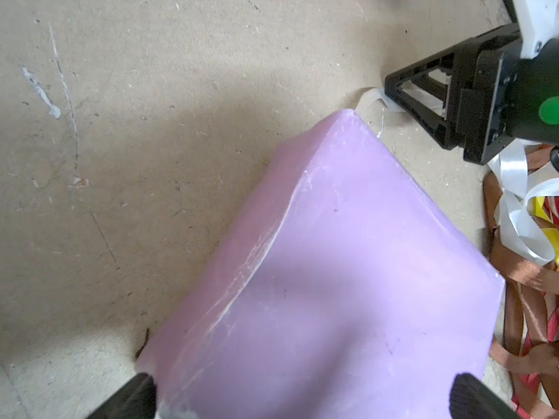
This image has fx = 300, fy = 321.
Distance between end-effector fingertips and the lilac gift box @ (x=311, y=350)?
A) 0.7 in
B) 1.2 in
A
